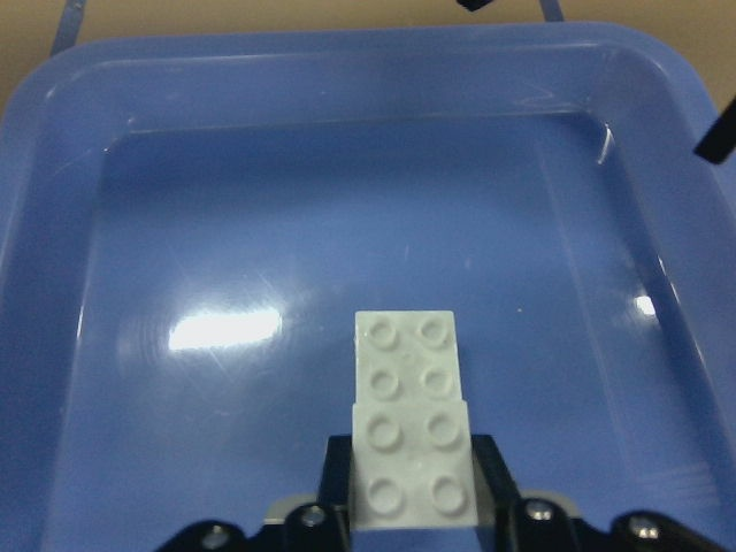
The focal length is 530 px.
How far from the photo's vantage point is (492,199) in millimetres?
216

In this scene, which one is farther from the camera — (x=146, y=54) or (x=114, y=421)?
(x=146, y=54)

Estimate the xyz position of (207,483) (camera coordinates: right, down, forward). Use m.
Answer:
(-0.051, 0.064, 0.166)

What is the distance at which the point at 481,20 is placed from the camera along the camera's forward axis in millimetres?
265

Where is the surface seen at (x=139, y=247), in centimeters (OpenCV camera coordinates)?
(-8.7, -1.1, 20.2)

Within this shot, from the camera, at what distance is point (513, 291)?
0.20 meters

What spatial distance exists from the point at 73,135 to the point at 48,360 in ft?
0.29

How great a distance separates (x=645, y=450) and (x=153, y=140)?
0.719 feet

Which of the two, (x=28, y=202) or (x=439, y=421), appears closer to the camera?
(x=439, y=421)

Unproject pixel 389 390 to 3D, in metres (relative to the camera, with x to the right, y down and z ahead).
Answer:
(0.006, 0.034, 0.158)

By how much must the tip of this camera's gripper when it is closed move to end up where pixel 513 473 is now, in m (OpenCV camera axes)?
(0.034, 0.005, 0.010)

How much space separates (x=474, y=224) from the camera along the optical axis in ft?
0.69

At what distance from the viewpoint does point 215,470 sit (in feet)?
0.55

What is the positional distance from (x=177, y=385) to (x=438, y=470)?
0.09 m

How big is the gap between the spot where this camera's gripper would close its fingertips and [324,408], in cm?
3.5

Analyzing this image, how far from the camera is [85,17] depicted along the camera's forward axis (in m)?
0.26

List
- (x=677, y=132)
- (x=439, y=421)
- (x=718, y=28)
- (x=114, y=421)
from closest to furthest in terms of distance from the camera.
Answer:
(x=439, y=421), (x=114, y=421), (x=677, y=132), (x=718, y=28)

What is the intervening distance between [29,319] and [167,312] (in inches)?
1.65

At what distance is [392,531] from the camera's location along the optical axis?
0.16m

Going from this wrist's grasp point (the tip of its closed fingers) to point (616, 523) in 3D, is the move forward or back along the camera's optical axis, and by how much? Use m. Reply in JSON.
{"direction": "back", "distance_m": 0.054}

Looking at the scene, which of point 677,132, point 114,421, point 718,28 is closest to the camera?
point 114,421

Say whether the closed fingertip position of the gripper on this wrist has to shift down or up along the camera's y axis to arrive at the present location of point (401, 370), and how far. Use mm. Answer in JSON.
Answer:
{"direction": "up", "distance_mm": 29}

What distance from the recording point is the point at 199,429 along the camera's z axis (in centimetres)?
17.3

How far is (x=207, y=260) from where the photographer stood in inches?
7.89

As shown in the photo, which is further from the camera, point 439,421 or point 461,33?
point 461,33

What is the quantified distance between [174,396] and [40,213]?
0.259ft

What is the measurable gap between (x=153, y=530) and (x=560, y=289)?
159 mm
